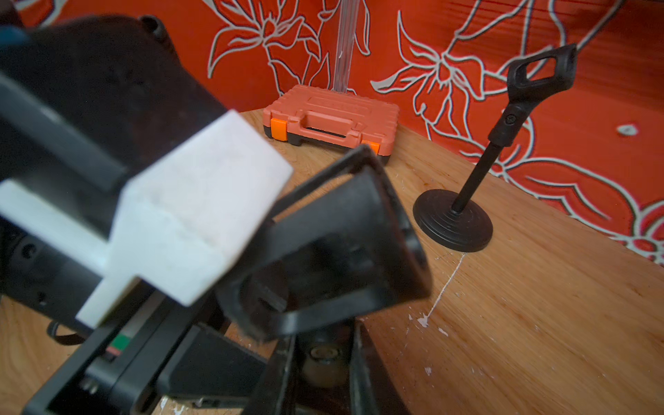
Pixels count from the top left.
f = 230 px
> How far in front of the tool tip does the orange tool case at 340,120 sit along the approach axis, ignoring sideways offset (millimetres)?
About 424 mm
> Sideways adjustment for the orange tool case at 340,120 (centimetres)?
Right by 2.6 cm
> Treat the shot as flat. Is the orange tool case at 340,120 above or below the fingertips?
Above
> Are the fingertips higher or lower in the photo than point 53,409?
Higher
